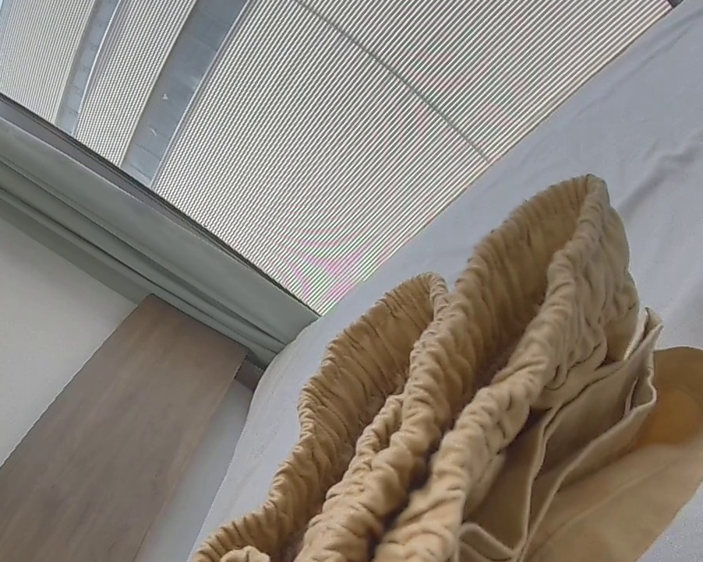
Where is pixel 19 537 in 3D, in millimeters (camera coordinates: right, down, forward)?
(-693, 497, 542)

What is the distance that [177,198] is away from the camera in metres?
1.246

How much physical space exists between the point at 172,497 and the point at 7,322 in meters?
0.725

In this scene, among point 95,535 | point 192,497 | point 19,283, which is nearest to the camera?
point 95,535

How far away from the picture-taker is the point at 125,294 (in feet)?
4.133

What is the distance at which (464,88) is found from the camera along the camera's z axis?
101.2cm

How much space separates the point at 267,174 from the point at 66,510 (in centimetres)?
103.1

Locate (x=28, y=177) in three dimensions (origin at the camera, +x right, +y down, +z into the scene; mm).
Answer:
(-958, -388, 1033)

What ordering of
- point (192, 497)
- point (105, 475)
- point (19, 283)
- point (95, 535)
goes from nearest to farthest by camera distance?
point (95, 535) < point (105, 475) < point (192, 497) < point (19, 283)

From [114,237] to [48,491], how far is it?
2.528 ft

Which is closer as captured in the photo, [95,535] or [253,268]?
[95,535]

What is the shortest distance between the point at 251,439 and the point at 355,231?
0.662m

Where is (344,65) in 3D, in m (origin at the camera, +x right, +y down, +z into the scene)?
(-0.004, -0.548, 1.023)

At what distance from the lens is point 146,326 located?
45.72 inches

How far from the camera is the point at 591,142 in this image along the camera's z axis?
62.2 centimetres

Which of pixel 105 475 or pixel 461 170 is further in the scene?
pixel 461 170

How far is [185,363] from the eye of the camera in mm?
1155

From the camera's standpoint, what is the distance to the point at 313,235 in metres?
1.243

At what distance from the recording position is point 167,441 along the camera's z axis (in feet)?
3.075

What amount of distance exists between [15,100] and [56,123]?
21.5 cm

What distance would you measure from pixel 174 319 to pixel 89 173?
0.532 metres

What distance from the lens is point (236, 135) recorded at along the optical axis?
1.137 m

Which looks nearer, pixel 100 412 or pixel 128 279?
pixel 100 412
